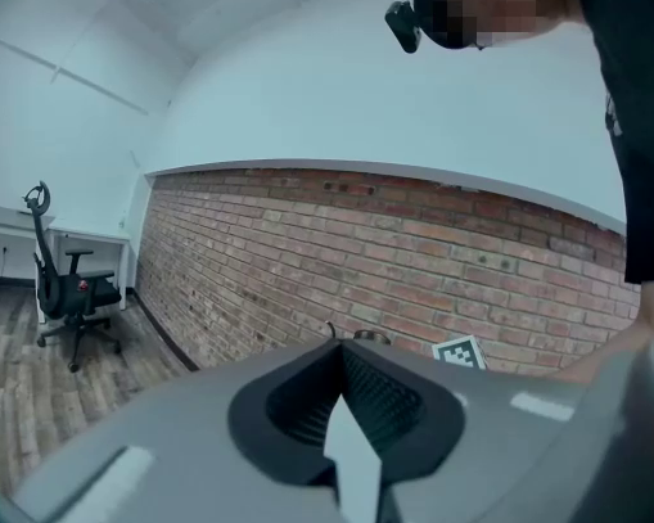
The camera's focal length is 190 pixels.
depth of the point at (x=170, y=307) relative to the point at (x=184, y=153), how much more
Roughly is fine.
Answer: 0.18 metres
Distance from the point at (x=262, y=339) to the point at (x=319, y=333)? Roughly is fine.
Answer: 0.31 metres
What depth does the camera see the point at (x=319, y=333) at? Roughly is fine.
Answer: 0.77 metres
